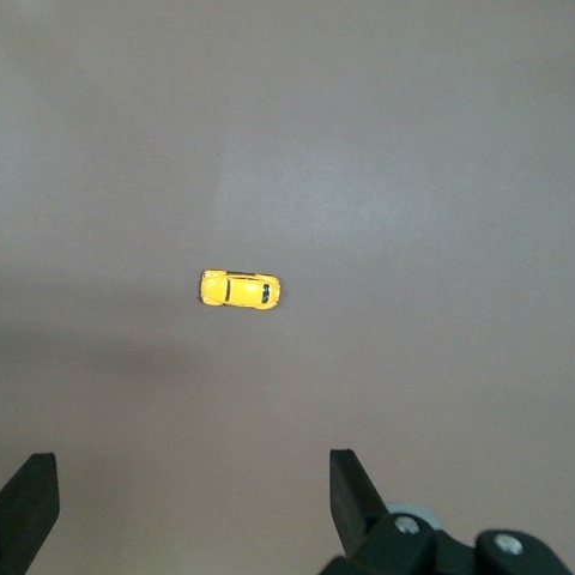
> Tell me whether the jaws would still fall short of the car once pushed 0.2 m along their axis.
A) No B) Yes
B
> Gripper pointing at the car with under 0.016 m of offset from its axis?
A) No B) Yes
A
